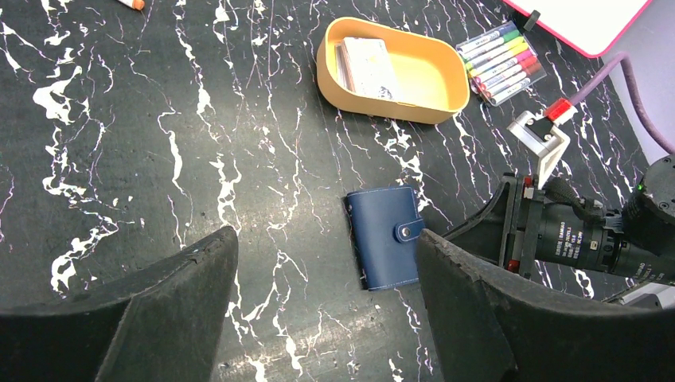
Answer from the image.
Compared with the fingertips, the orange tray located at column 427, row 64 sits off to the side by 13.1 cm right.
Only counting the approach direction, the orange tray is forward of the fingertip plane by 34.5 cm.
